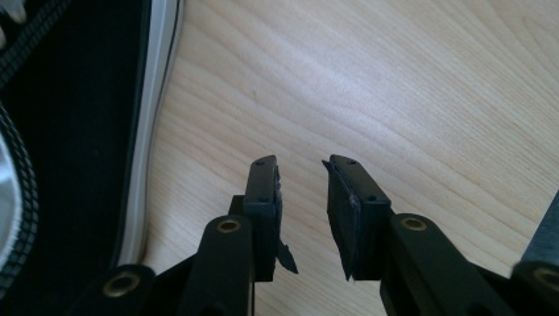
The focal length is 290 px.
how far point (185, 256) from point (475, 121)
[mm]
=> 184 millimetres
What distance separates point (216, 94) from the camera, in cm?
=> 15.6 centimetres
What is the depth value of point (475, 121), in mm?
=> 170 millimetres
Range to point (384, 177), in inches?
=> 6.4 inches
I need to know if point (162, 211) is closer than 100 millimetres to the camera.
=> no
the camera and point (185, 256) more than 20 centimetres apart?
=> no
